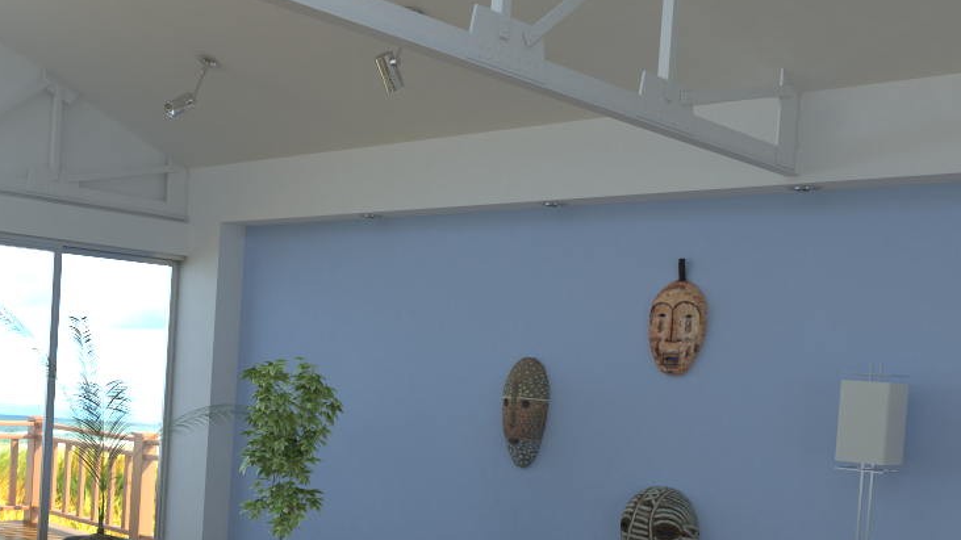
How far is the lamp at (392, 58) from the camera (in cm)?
486.8
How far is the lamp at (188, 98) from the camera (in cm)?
586.3
